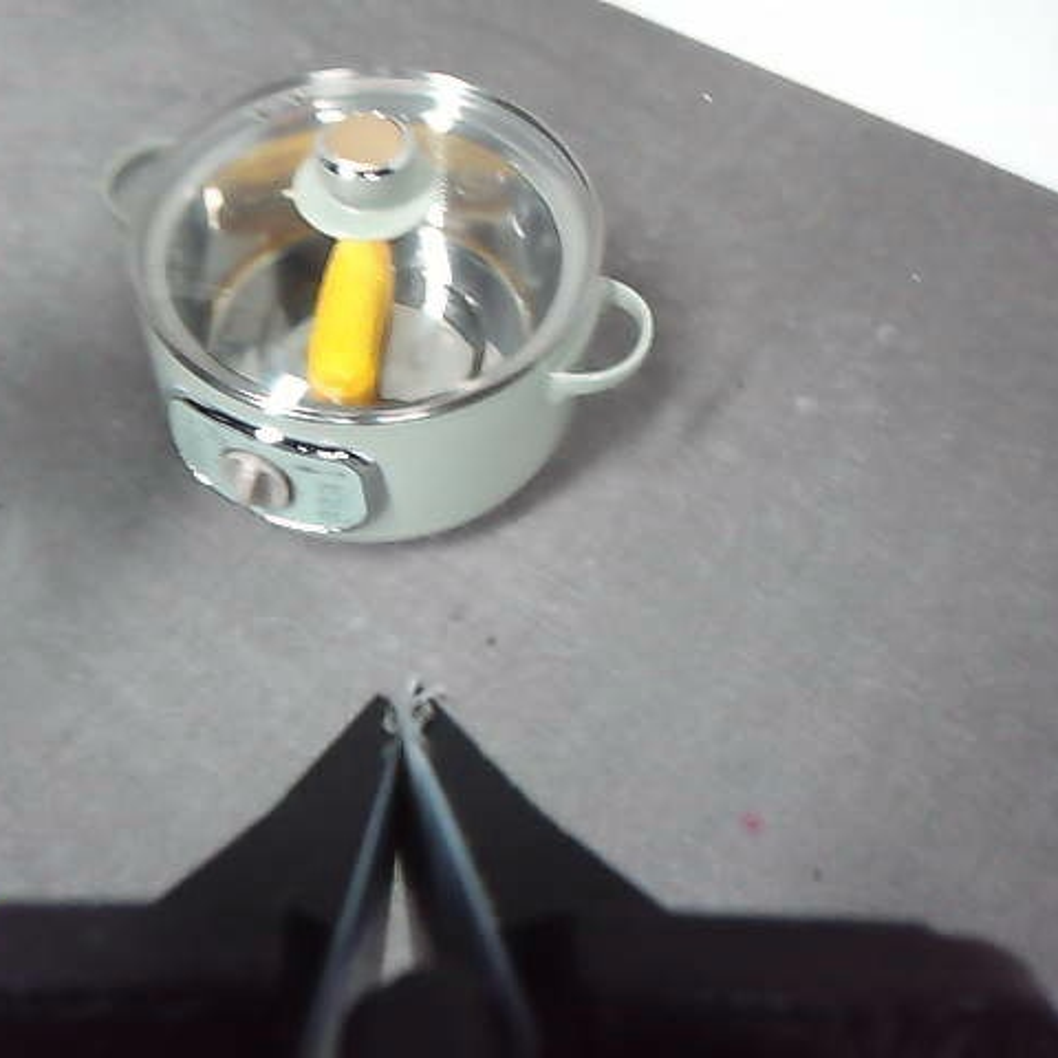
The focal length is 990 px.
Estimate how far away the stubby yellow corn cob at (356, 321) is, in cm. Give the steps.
Real size: about 4.0 cm
Edge pixels: (315, 315), (387, 326)
Size in the image = sqrt((387 - 315)^2 + (326 - 315)^2) = 73 px
Distance = focal length * real size / size in the image = 990 * 4.0 / 73 = 54.2 cm
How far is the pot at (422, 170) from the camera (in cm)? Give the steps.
Real size: about 23.6 cm
Edge pixels: (162, 396), (595, 203)
Size in the image = sqrt((595 - 162)^2 + (396 - 203)^2) = 474 px
Distance = focal length * real size / size in the image = 990 * 23.6 / 474 = 49.3 cm
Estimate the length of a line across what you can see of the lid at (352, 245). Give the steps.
Real size: about 23.0 cm
Edge pixels: (144, 239), (598, 253)
Size in the image = sqrt((598 - 144)^2 + (253 - 239)^2) = 454 px
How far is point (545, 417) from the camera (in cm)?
50.2
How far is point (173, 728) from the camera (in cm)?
52.0
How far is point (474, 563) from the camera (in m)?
0.56
